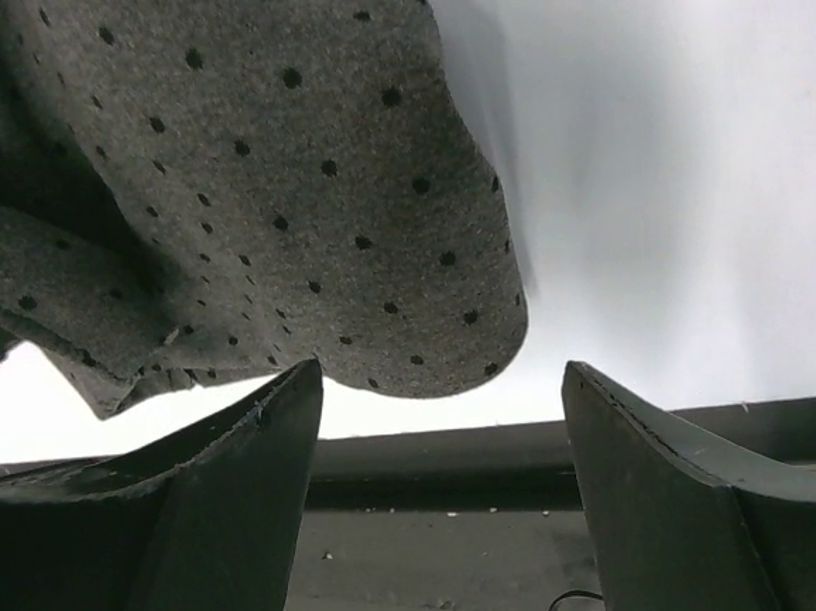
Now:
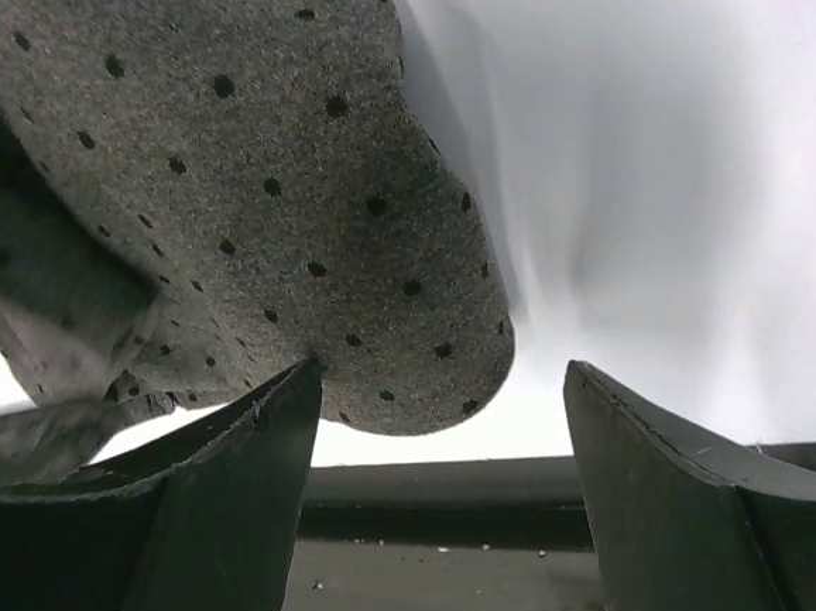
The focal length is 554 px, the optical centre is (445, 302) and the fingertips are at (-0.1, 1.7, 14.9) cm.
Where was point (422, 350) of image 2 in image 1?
[452, 316]
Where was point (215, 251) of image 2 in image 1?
[268, 227]
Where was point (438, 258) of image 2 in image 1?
[470, 233]
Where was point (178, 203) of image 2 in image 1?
[239, 183]
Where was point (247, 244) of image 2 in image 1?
[300, 220]
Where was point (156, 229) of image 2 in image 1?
[213, 206]
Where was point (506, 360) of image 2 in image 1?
[521, 329]
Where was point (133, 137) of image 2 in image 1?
[203, 122]
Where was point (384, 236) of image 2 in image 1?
[426, 212]
